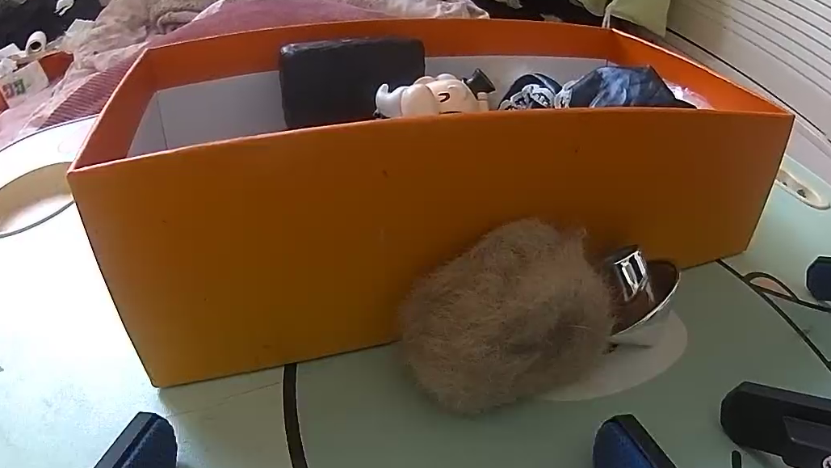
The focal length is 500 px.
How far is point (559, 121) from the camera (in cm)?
10.9
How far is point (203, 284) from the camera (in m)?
0.110
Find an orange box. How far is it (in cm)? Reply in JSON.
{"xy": [239, 251], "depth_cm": 10.7}
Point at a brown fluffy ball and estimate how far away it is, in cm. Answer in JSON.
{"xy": [513, 321], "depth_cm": 10.7}
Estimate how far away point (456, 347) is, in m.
0.110
